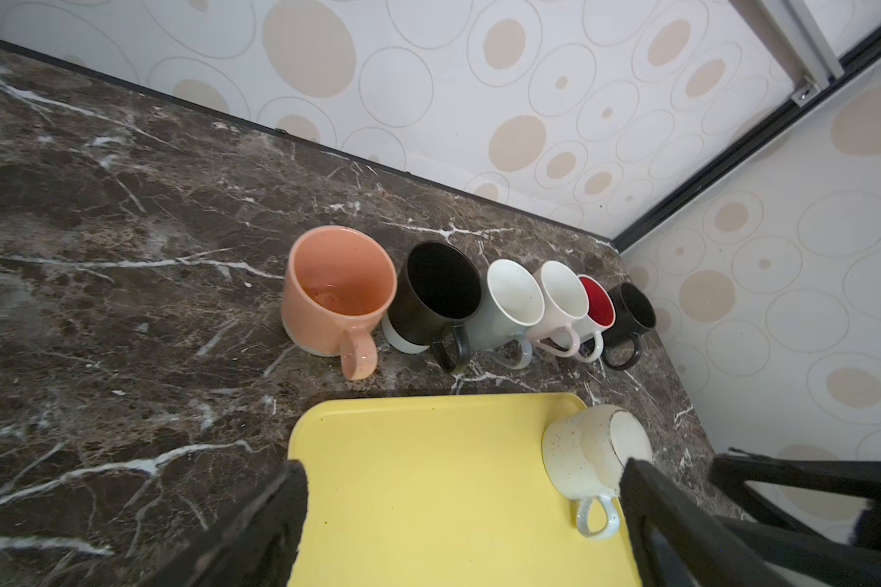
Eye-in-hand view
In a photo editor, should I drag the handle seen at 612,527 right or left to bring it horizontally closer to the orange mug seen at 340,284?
left

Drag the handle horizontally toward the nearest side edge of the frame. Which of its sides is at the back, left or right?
left

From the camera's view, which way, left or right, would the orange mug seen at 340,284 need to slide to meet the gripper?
right

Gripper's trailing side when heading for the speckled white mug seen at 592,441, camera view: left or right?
left

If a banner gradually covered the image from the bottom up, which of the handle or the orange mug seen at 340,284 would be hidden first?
the handle

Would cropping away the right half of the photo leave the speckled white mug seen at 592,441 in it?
no

